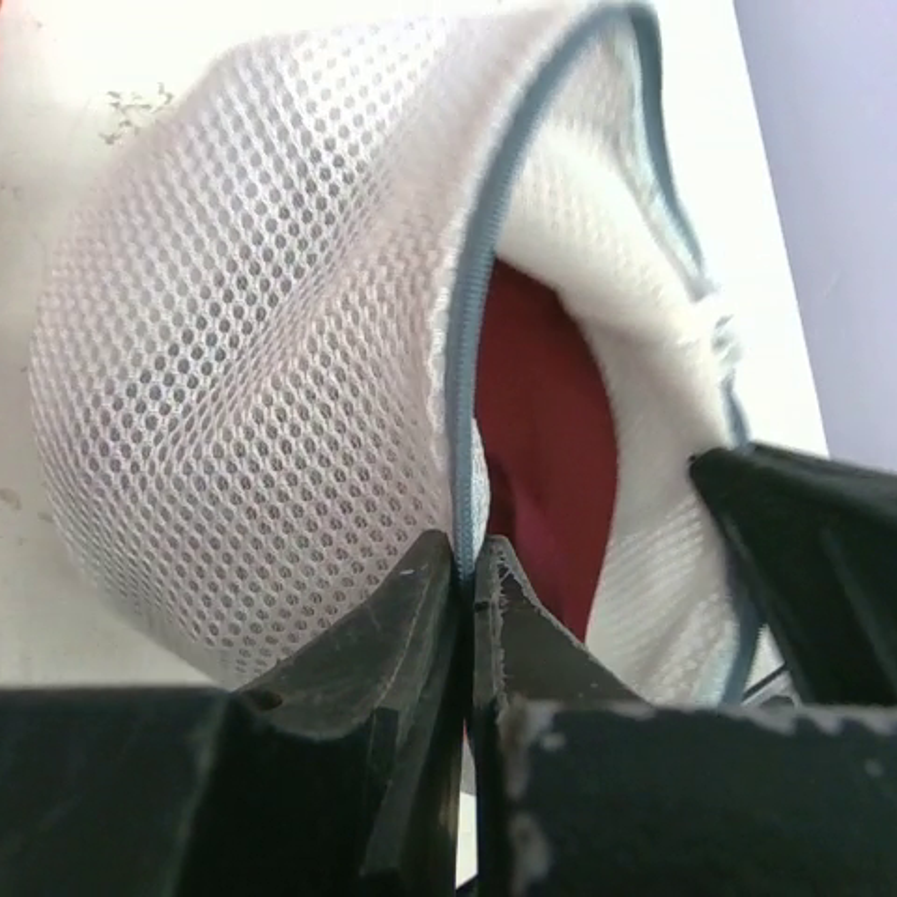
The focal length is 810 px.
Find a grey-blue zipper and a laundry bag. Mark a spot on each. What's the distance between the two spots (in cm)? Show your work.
Grey-blue zipper: pixel (475, 260), depth ~ 14.0 cm
Laundry bag: pixel (382, 341), depth ~ 14.6 cm
Offset in the image plane ~ 2.1 cm
Depth offset = 14.6 - 14.0 = 0.6 cm
Total distance = sqrt(offset in the image plane**2 + depth offset**2) = sqrt(2.1**2 + 0.6**2) = 2.2 cm
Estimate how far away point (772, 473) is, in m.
0.204
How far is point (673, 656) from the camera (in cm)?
22.2
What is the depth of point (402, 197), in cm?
15.1
